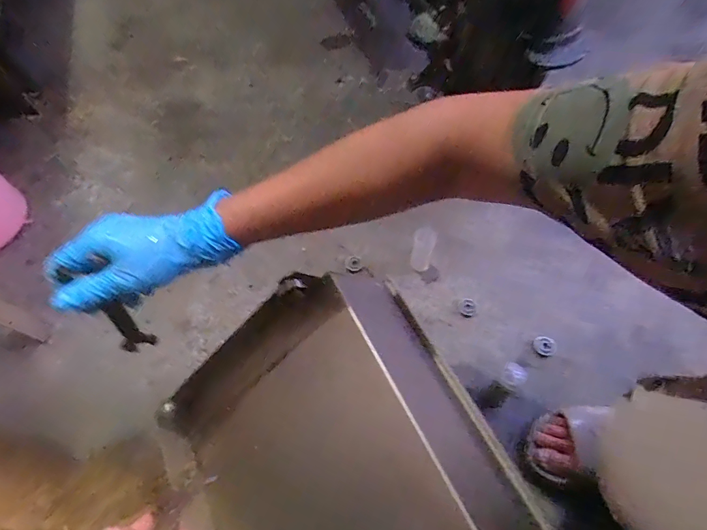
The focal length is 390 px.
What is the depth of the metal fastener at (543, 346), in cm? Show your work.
Endpoints: (531, 346), (555, 346)
Actual span ≈ 4.0 cm
Span in pixels = 555 − 531 = 24 px
Distance = focal length × actual span / span in pixels = 390 × 4.0 / 24 = 65.0 cm
